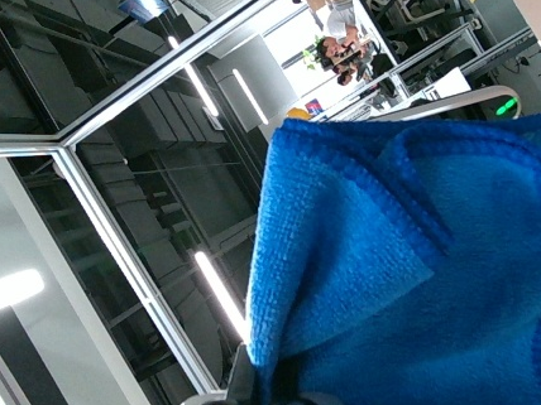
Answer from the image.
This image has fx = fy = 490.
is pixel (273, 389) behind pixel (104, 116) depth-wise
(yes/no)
No.

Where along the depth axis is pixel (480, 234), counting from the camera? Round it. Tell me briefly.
Roughly 15 cm.

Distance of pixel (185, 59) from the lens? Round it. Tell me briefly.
The camera is 123 cm from pixel (185, 59).

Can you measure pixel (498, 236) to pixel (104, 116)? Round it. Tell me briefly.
Looks like 130 cm.

